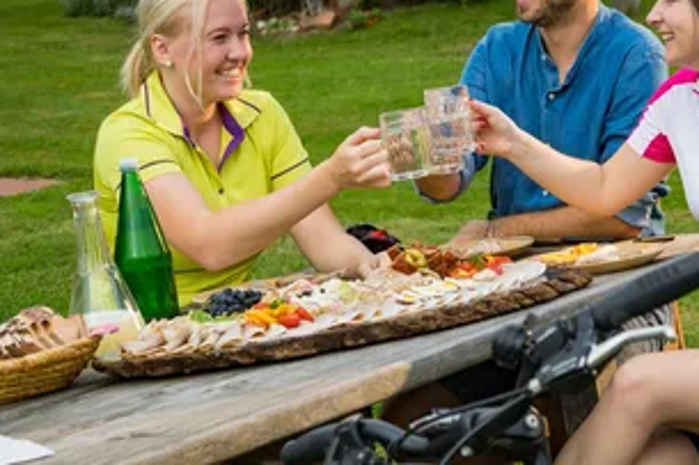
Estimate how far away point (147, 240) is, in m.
4.05
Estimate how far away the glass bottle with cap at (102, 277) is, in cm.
384.8
